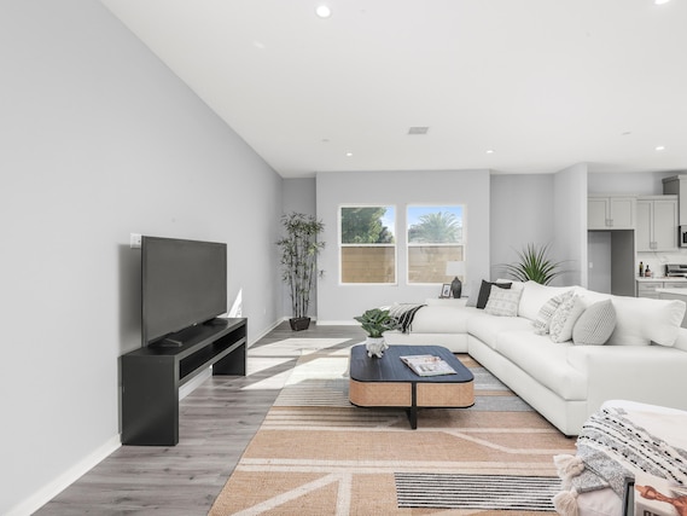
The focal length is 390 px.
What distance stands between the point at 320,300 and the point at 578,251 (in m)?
4.42

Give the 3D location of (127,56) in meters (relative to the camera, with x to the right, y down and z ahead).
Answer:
(-1.45, -1.35, 2.66)

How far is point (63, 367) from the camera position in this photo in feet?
6.89

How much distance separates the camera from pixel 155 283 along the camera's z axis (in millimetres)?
2646

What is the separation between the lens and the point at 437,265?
22.8 ft

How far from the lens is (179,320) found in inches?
118

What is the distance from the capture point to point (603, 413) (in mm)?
1525

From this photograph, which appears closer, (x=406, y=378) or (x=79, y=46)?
(x=79, y=46)

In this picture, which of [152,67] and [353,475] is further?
[152,67]

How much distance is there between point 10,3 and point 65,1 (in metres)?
0.41

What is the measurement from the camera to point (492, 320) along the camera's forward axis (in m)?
4.34

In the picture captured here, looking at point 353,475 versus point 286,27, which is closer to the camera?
point 353,475

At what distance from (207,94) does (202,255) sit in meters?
1.53

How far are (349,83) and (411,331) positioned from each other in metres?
2.84

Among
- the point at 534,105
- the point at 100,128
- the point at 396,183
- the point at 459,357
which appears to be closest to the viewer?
the point at 100,128

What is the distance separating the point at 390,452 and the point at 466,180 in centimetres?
537

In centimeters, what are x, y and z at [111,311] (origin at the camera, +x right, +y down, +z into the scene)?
(-146, 34, 250)

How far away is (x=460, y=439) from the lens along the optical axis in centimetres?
259

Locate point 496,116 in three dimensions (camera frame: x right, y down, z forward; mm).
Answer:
(1653, -1520, 4169)

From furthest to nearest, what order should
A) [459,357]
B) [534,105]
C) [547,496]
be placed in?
[459,357] > [534,105] > [547,496]

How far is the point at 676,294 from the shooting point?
13.4ft

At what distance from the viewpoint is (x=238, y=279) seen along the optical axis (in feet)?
16.1

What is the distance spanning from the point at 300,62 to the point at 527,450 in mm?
3153
